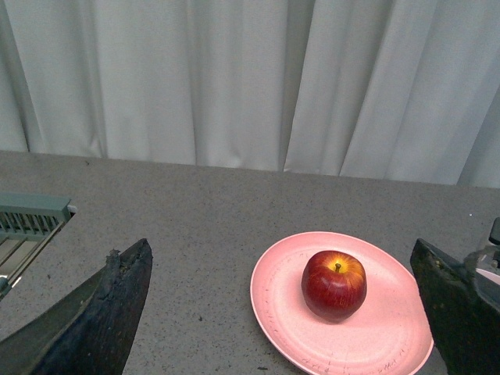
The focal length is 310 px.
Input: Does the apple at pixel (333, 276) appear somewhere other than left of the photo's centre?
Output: yes
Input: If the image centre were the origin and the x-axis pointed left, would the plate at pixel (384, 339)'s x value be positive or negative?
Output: negative
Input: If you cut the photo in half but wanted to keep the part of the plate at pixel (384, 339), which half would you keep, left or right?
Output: right
